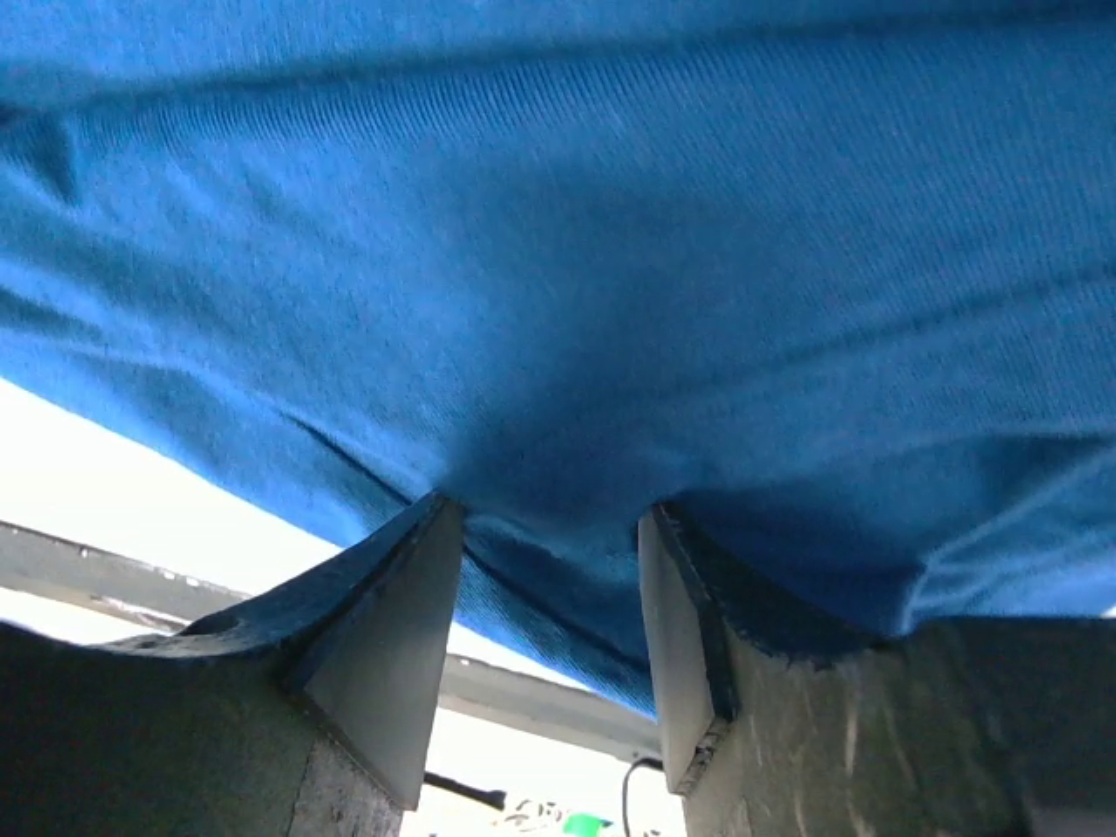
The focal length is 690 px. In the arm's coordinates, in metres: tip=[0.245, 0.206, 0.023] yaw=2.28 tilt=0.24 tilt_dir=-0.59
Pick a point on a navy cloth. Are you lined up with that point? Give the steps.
Navy cloth: pixel (571, 265)
Where the gripper would land: (547, 499)
Error right in the picture ≈ 0.006 m
Error up in the picture ≈ 0.066 m
Picture right, in the arm's axes = (cos(yaw), sin(yaw)) = (cos(2.28), sin(2.28)) = (-0.651, 0.759)
Picture up, in the arm's axes = (-sin(yaw), cos(yaw)) = (-0.759, -0.651)
Move = error right * picture right + error up * picture up = 0.006 * (-0.651, 0.759) + 0.066 * (-0.759, -0.651) = (-0.054, -0.038) m
New position = tip + move = (0.245, 0.206) + (-0.054, -0.038) = (0.191, 0.168) m
Length of the move = sqrt((-0.054)^2 + (-0.038)^2) = 0.066 m
Lined up (within 0.02 m)? 0.066 >= 0.02, so no
